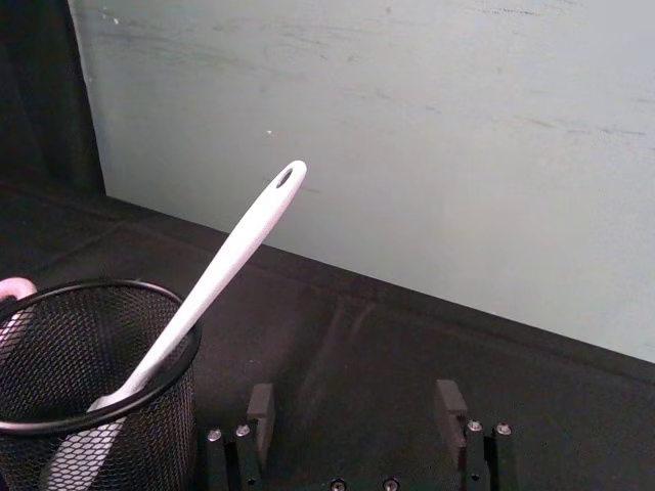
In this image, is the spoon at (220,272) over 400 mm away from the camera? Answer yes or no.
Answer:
No.
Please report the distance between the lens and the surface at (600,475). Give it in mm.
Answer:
261 mm.
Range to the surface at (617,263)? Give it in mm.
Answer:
623 mm.
